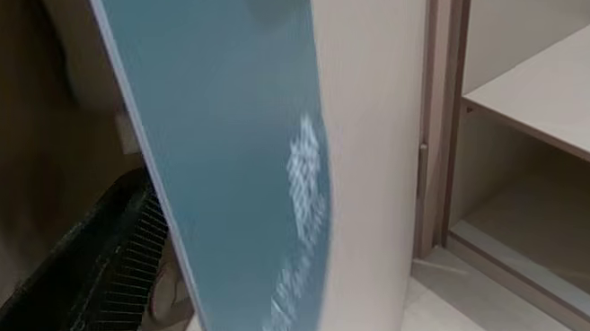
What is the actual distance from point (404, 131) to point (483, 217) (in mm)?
462

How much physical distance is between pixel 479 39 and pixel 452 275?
519 millimetres

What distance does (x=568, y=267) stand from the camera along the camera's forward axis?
45.97 inches

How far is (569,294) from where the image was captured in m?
1.119

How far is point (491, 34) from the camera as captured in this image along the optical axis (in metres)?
1.040

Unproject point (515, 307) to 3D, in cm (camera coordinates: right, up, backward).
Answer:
(45.8, -29.7, -118.0)

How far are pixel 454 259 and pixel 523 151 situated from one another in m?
0.299

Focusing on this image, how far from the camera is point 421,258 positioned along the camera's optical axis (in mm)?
1288

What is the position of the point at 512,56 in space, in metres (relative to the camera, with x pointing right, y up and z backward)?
(0.419, 0.212, -1.118)

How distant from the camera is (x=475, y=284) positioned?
1.233 metres

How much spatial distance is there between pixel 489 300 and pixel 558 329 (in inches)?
5.73

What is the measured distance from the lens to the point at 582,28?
123.7 cm

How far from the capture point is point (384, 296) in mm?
955

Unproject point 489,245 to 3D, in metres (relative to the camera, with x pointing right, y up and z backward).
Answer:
(0.416, -0.172, -1.226)

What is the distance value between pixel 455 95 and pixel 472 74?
0.050m

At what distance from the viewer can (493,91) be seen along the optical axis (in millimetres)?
1083

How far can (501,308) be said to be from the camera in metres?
1.183

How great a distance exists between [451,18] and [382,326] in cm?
52.2
